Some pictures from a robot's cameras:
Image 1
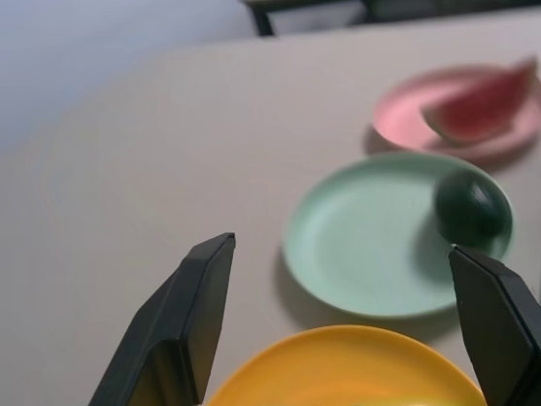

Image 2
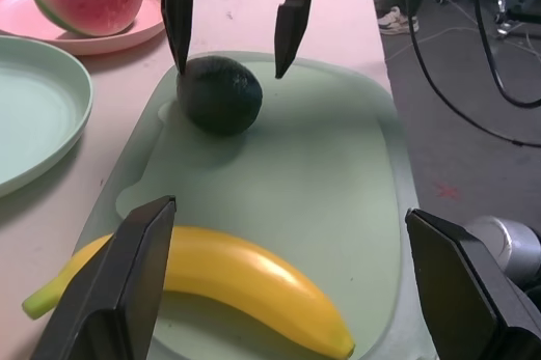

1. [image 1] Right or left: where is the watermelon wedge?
Right
